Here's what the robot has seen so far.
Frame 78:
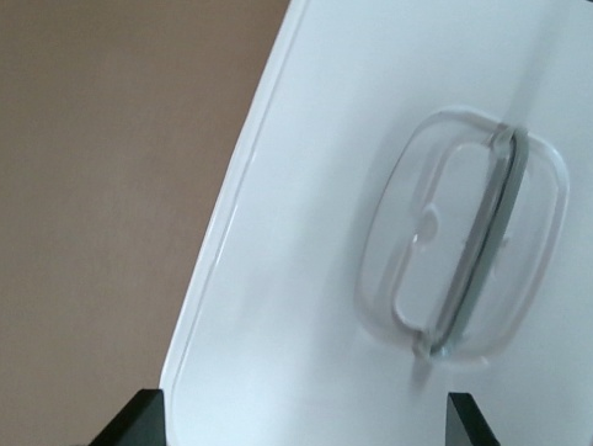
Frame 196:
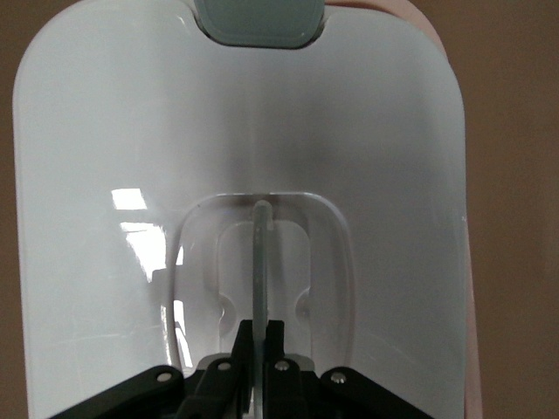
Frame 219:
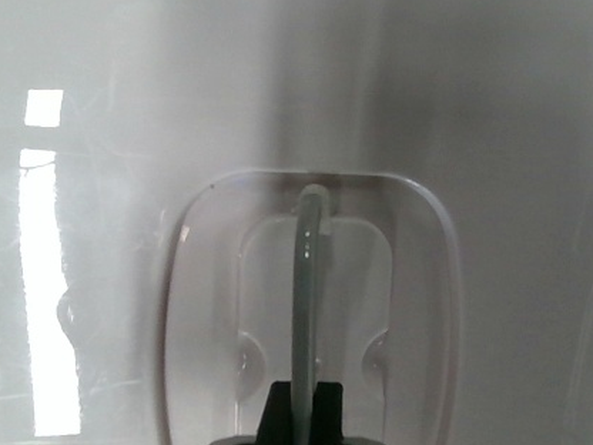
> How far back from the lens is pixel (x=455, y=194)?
Estimated at 19.2 cm.
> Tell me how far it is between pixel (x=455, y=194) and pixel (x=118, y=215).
It's about 11.5 cm.
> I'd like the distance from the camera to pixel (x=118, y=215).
Roughly 18.8 cm.
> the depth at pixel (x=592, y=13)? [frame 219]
Its depth is about 18.4 cm.
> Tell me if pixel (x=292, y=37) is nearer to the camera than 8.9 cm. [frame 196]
No.
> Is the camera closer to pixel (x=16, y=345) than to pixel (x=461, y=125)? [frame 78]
No.
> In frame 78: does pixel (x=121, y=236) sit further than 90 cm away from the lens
No.
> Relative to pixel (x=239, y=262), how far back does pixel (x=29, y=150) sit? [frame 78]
Roughly 13.3 cm.
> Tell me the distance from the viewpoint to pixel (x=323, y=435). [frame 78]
That's 24.3 cm.
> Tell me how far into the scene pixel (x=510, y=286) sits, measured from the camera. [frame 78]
Roughly 24.8 cm.
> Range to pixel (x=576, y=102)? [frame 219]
Looks like 18.8 cm.
